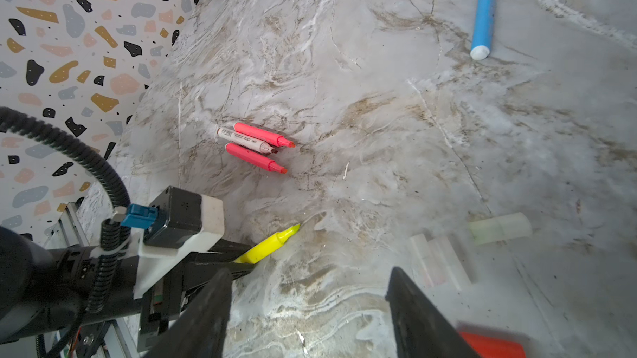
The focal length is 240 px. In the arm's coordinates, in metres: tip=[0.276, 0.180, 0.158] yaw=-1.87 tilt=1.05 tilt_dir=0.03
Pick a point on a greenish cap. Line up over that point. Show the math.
Greenish cap: pixel (500, 228)
Spot straight below the gripper: (388, 281)
Offset right in the image ~ 0.089 m
Offset up in the image ~ 0.031 m
Image right, in the arm's axes = (cos(yaw), sin(yaw)) = (cos(-1.87), sin(-1.87)) = (-0.295, -0.956)
Image up, in the arm's axes = (-sin(yaw), cos(yaw)) = (0.956, -0.295)
Move = offset right * image right + offset up * image up = 0.089 * (-0.295, -0.956) + 0.031 * (0.956, -0.295) = (0.003, -0.094) m
Target = tip + move = (0.276, 0.180) + (0.003, -0.094) = (0.279, 0.086) m
Length of the move = sqrt(0.003**2 + (-0.094)**2) = 0.094 m
Lined up before moving (within 0.02 m)? 0.094 >= 0.02, so no
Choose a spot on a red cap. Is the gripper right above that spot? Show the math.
Red cap: pixel (489, 345)
Spot straight below the gripper: (388, 281)
Offset right in the image ~ 0.062 m
Offset up in the image ~ -0.035 m
Image right, in the arm's axes = (cos(yaw), sin(yaw)) = (cos(-1.87), sin(-1.87)) = (-0.295, -0.956)
Image up, in the arm's axes = (-sin(yaw), cos(yaw)) = (0.956, -0.295)
Move = offset right * image right + offset up * image up = 0.062 * (-0.295, -0.956) + (-0.035) * (0.956, -0.295) = (-0.052, -0.049) m
Target = tip + move = (0.276, 0.180) + (-0.052, -0.049) = (0.224, 0.131) m
Length of the move = sqrt((-0.052)**2 + (-0.049)**2) = 0.071 m
Lined up (within 0.02 m)? 0.071 >= 0.02, so no
